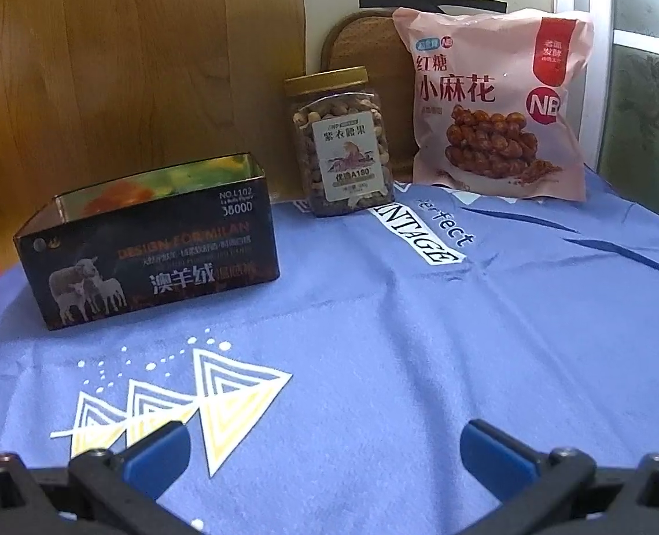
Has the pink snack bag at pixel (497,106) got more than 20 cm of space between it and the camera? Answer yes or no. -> Yes.
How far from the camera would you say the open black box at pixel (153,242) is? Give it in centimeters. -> Approximately 29.8 cm.
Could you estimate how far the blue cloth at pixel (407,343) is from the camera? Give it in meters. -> The blue cloth at pixel (407,343) sits about 0.257 m away.
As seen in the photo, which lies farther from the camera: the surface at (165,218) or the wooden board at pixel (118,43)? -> The farther one is the wooden board at pixel (118,43).
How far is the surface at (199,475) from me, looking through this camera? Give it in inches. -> The camera is 7.3 in from the surface at (199,475).
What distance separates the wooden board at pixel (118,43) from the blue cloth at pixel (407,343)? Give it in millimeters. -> approx 429 mm
